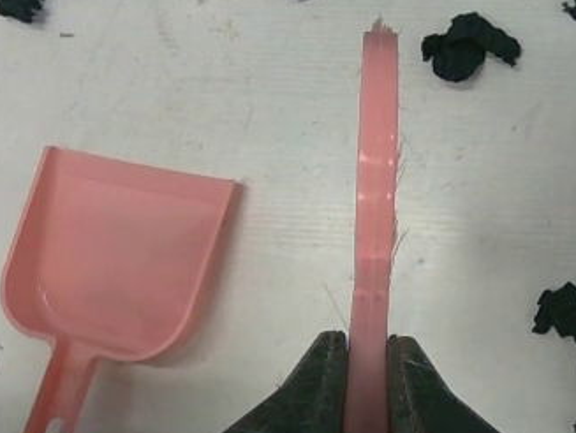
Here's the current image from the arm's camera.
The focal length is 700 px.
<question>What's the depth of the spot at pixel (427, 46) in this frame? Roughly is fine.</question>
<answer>0.41 metres.</answer>
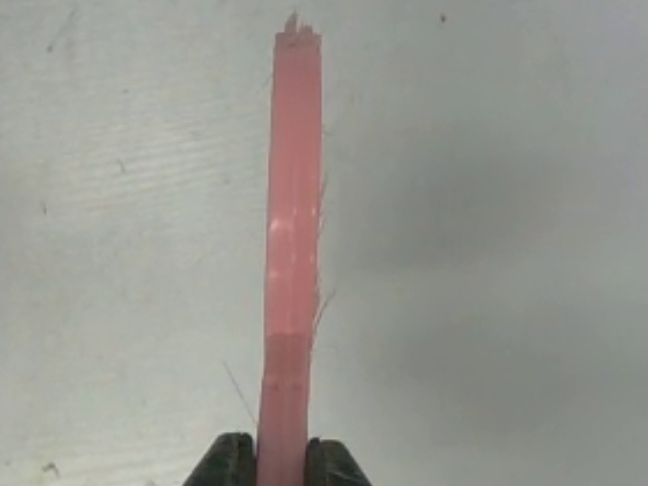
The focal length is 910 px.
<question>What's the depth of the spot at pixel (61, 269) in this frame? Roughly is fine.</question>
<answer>0.40 metres.</answer>
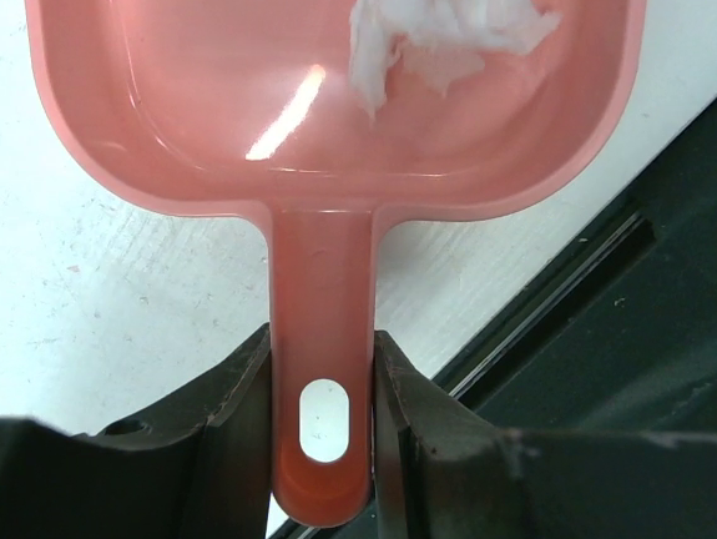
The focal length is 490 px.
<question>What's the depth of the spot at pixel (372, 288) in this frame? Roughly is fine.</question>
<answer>0.12 metres.</answer>
